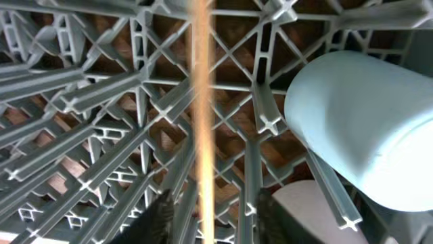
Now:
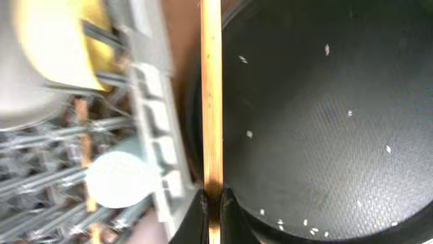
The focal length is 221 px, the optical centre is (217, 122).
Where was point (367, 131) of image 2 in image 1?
out of view
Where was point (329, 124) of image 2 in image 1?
out of view
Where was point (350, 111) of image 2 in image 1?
out of view
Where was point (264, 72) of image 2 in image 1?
out of view
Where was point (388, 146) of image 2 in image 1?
out of view
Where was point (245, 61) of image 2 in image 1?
out of view
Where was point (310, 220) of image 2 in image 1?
out of view
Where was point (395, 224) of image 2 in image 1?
out of view
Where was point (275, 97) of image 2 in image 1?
out of view
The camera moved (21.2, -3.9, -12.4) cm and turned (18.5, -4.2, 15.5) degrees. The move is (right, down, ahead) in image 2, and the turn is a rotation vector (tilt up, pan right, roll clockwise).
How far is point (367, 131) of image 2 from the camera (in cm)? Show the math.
Same point in image 1: out of view, so can't triangulate
Depth by eye ≈ 25.7 cm
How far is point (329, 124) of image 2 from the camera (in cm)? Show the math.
Same point in image 1: out of view, so can't triangulate
Depth by eye ≈ 26.2 cm
